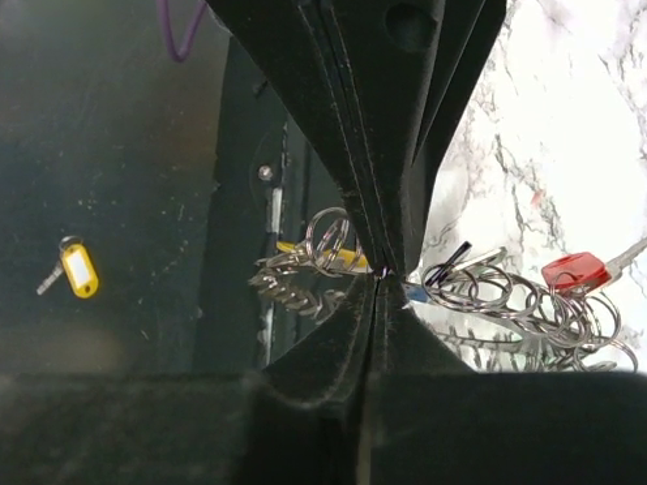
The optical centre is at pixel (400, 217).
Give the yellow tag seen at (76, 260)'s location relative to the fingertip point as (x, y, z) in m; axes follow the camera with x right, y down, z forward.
[-0.265, 0.016, 0.276]
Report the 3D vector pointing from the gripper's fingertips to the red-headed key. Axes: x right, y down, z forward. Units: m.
[0.075, 0.000, 0.032]
